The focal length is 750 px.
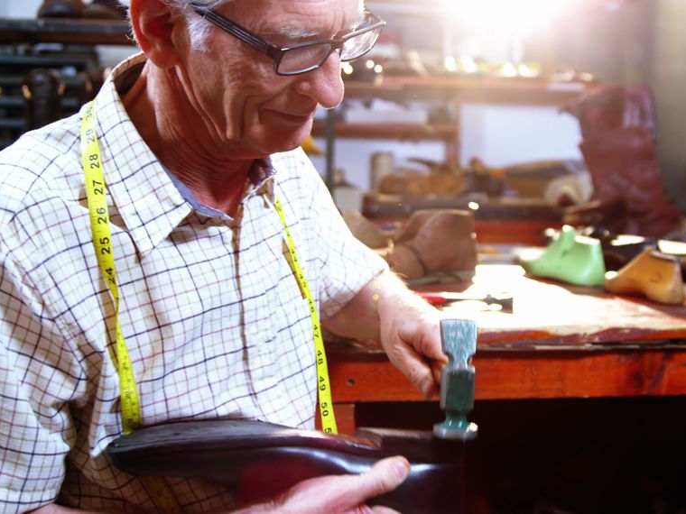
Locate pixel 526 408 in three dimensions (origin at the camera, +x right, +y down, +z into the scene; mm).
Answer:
(631, 523, 2534)

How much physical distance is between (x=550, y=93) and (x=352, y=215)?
495cm

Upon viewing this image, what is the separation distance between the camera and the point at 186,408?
49.1 inches

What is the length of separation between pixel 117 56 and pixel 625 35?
4872mm

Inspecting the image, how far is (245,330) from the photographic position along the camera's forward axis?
1312 mm

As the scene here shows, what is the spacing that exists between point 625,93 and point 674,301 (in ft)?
7.96

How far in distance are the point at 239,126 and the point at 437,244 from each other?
109cm

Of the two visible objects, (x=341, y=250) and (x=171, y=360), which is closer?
(x=171, y=360)

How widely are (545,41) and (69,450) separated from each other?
5.87 m

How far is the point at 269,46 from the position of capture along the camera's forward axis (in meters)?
1.11

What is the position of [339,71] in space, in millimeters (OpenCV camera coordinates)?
(-5, -301, 1219)

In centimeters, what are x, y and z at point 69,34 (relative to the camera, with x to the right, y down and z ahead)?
(-112, -92, 318)

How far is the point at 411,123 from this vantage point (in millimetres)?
6501

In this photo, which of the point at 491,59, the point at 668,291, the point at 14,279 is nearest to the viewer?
the point at 14,279

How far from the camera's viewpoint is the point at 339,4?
114 cm

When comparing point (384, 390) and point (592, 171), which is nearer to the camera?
point (384, 390)

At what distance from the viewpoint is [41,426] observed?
1.09m

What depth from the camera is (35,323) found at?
1.09m

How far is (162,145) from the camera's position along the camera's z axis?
127 cm

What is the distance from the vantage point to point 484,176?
17.5 ft

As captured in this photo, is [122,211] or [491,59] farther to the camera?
[491,59]

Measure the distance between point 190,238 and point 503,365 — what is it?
2.44 feet

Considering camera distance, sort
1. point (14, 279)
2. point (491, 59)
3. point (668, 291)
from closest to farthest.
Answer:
point (14, 279) < point (668, 291) < point (491, 59)
